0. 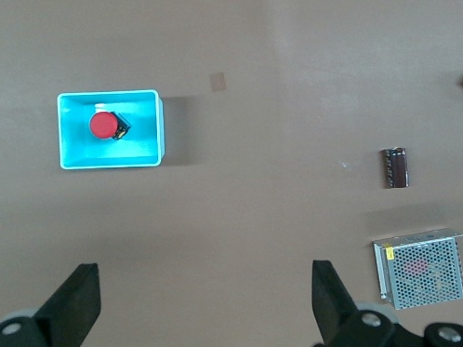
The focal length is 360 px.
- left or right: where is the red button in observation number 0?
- Left
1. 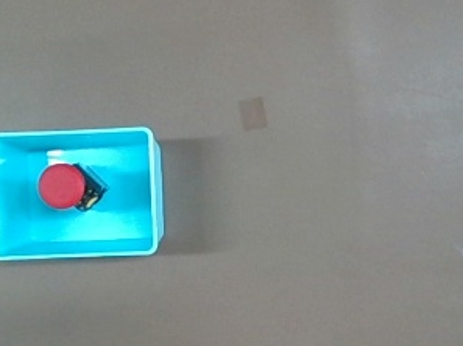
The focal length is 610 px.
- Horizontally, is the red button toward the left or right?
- Left
